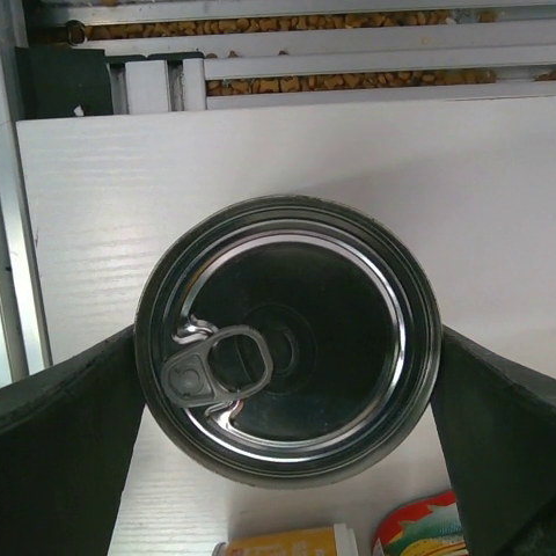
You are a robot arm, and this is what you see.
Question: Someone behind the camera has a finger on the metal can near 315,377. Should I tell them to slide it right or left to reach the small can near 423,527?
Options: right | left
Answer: right

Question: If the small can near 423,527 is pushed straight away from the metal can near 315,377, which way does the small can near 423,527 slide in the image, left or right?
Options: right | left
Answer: right

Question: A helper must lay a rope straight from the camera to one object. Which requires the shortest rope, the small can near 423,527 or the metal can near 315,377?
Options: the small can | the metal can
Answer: the metal can

